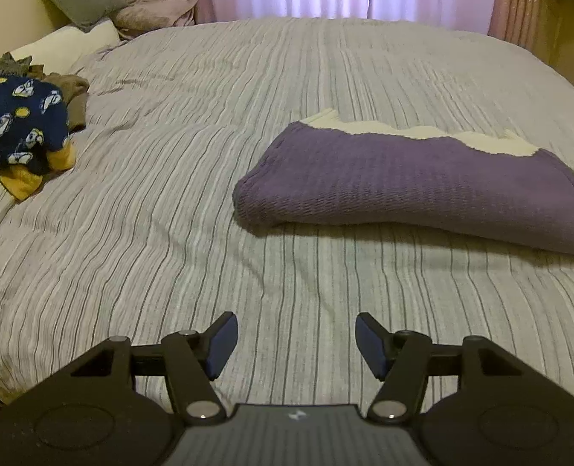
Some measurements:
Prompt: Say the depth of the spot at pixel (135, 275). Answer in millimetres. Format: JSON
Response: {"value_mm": 283}

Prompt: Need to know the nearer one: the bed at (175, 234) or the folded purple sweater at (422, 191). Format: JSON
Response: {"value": "folded purple sweater"}

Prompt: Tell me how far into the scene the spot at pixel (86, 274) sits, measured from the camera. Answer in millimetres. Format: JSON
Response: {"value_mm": 282}

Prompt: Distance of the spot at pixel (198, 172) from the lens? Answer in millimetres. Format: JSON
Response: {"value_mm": 389}

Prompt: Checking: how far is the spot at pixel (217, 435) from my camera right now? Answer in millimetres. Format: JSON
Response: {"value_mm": 54}

